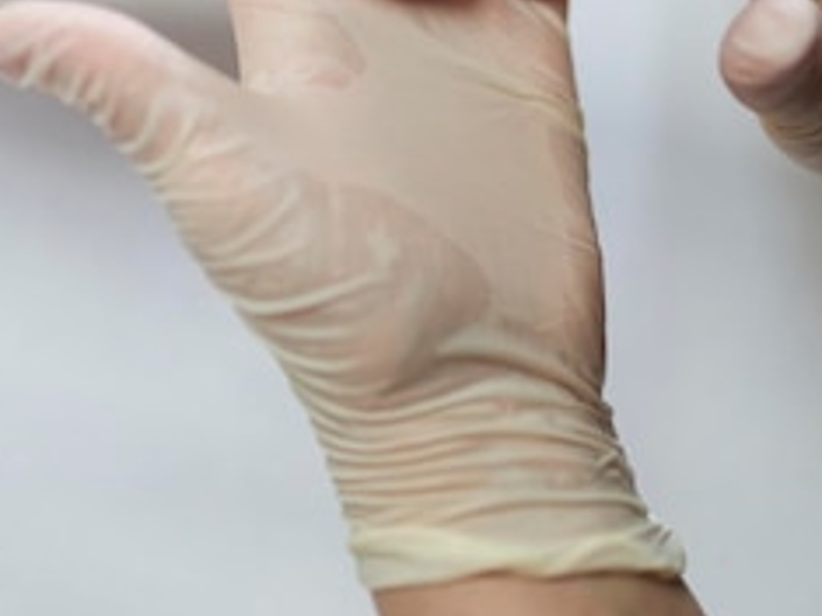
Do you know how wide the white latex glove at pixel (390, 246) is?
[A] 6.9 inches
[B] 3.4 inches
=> B
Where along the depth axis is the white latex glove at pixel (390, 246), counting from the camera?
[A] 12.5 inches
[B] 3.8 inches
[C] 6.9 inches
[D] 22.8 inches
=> D
